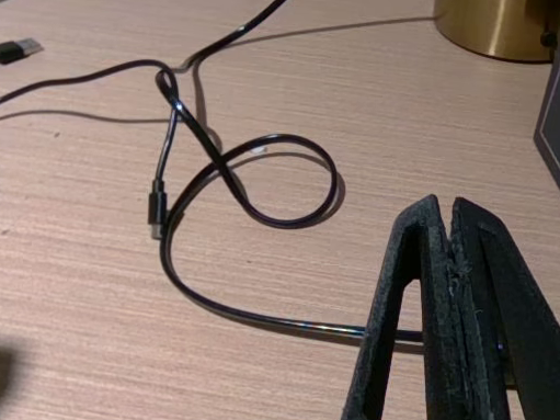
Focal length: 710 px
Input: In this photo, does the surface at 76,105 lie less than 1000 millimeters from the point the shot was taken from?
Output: yes
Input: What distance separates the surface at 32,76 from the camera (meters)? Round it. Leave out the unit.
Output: 0.48
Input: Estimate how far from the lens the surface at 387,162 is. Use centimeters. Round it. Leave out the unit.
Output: 40
